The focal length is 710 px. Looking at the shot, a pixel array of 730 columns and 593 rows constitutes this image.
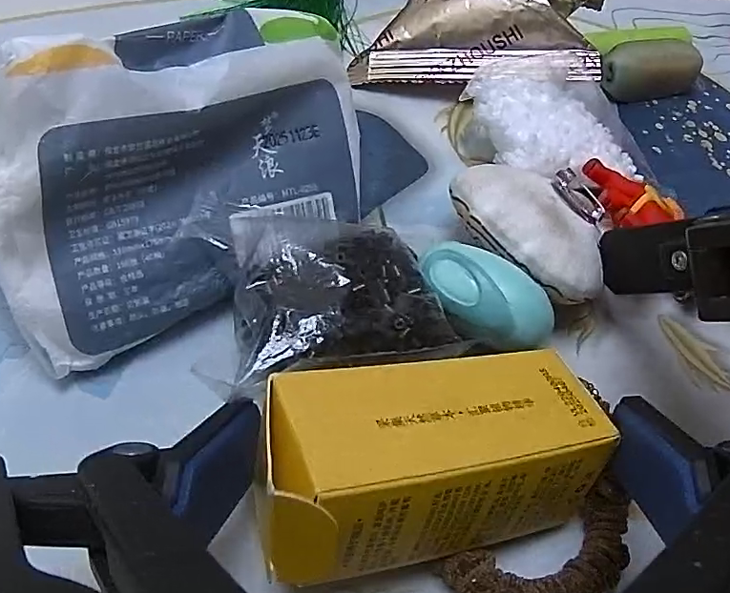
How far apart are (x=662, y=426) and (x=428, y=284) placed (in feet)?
0.240

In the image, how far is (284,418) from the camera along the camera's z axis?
0.422ft

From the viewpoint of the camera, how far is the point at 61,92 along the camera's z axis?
0.155 meters

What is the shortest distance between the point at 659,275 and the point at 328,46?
11.9cm

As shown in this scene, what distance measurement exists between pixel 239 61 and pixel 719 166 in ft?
0.644

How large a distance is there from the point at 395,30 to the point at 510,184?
102 mm

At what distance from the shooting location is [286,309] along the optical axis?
0.170 meters

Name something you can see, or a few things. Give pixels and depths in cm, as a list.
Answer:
- yellow box (435, 463): 12.3 cm

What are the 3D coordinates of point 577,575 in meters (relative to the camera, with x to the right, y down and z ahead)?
(0.048, 0.066, 0.152)

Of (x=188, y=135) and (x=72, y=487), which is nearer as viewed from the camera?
(x=72, y=487)

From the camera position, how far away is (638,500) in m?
0.126

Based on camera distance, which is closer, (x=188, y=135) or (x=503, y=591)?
(x=503, y=591)

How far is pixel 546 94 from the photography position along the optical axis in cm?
23.9

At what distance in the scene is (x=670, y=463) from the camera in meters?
0.111

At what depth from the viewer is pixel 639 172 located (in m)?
0.255

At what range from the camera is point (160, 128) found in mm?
172

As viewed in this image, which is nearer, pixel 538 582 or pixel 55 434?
pixel 538 582

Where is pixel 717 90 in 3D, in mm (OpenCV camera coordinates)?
(166, -97, 299)
